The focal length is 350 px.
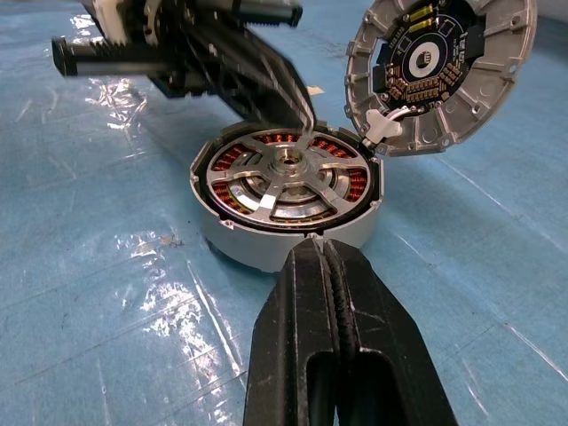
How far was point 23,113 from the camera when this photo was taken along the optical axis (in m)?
0.26

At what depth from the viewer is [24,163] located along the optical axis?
21.6 cm

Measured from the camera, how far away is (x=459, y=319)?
0.15 metres

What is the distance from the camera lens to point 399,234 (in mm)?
185

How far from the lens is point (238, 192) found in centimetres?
16.0

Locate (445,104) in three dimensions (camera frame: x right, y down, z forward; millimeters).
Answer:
(70, -46, 146)

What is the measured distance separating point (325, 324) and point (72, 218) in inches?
6.67

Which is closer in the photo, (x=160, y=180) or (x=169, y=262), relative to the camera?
(x=169, y=262)

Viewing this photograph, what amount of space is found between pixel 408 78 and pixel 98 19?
14.6cm

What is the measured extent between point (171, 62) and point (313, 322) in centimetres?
14.5

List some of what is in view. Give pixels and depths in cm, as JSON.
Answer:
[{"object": "silver spoked rotor", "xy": [282, 180], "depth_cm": 16.3}, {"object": "round silver metal motor housing", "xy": [287, 201], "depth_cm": 15.7}]

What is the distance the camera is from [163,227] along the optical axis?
183mm

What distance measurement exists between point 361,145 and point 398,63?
43 mm

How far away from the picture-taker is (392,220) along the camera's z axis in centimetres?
19.2

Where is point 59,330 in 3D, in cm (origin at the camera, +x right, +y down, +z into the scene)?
(-8.9, 4.7, 14.1)

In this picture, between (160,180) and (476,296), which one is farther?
(160,180)

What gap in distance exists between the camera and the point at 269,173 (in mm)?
166

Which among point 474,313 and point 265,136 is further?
point 265,136
